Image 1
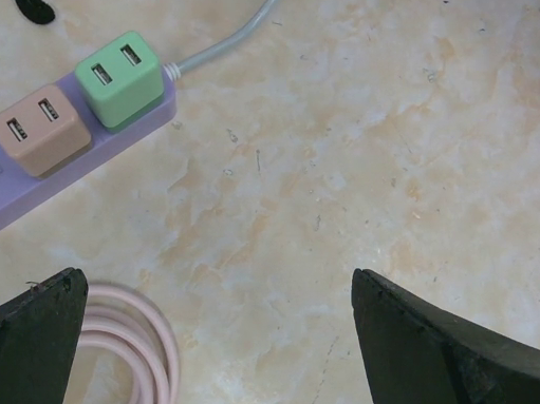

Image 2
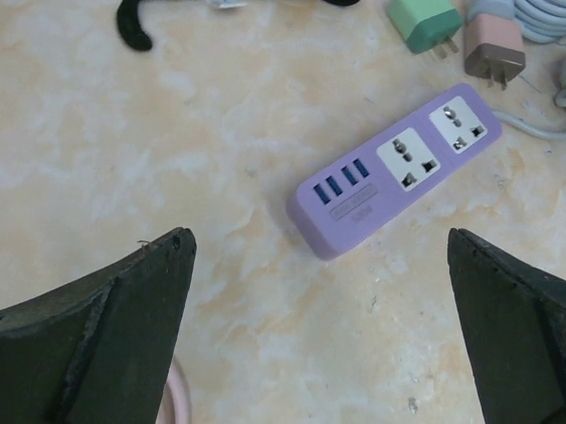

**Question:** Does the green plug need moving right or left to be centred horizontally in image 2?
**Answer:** Left.

